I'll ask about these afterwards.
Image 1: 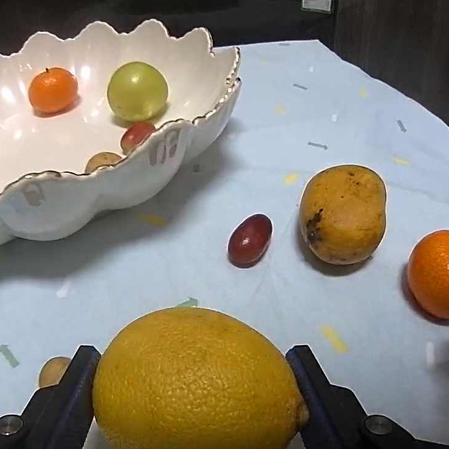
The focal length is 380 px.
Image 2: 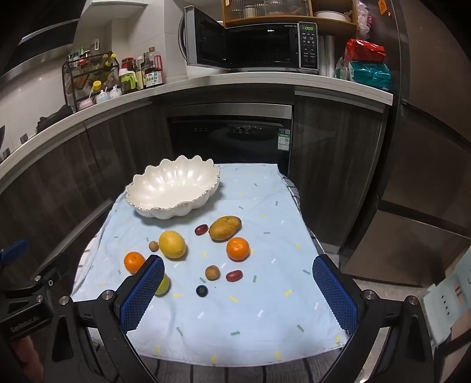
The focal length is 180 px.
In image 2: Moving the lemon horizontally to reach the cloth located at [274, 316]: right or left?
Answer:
Right.
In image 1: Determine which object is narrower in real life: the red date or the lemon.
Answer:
The red date.
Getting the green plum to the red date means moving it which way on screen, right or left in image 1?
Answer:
Right.
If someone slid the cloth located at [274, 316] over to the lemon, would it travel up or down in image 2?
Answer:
Up.
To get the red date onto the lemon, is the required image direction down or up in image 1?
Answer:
Down.
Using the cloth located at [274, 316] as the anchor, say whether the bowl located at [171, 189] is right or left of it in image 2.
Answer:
Left.
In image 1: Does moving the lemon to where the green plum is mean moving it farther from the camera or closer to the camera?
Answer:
Farther.
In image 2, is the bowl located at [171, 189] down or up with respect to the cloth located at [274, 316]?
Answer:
Up.
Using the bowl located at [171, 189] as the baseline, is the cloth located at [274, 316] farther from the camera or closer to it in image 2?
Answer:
Closer.
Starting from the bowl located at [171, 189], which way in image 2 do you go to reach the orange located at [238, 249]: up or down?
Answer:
Down.
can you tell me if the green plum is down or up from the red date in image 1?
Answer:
Up.
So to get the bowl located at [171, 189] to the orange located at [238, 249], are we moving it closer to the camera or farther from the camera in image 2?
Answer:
Closer.
